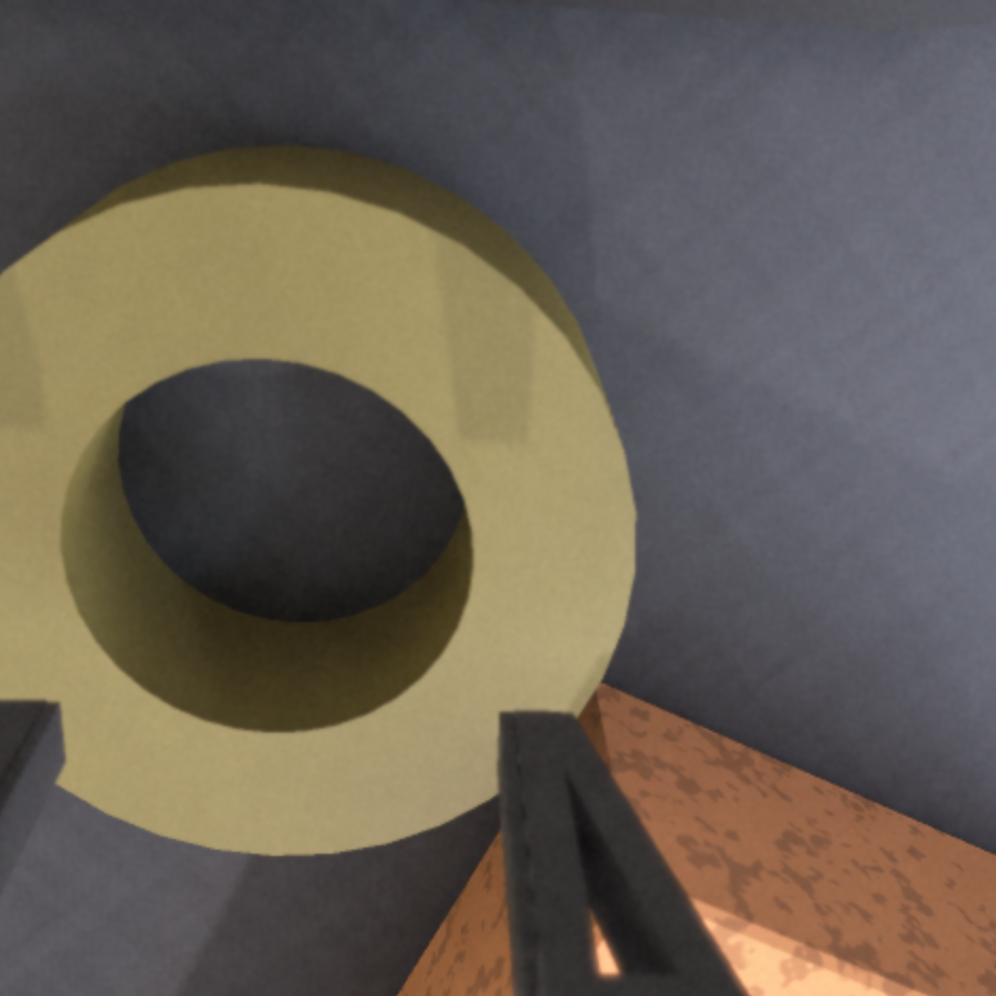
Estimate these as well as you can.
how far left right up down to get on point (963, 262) 5.5 cm right, then 2.7 cm up.
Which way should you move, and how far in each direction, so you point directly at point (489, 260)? 1.4 cm right, then 3.0 cm up.
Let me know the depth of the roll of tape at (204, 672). ~11.3 cm.
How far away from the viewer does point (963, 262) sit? ~10.9 cm.
